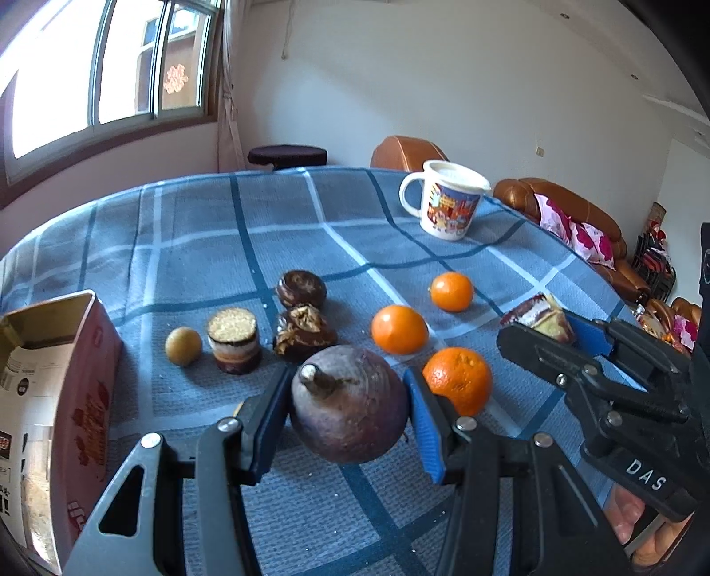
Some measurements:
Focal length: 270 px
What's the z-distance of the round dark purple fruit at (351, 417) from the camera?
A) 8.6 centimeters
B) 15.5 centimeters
A)

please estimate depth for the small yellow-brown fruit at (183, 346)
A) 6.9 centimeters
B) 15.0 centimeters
B)

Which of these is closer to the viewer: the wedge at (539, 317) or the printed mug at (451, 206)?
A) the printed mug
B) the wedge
B)

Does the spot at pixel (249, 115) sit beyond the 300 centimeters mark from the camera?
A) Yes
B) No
B)

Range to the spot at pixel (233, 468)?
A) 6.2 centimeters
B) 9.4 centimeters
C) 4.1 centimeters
A)

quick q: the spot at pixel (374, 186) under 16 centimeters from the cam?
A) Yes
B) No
B)

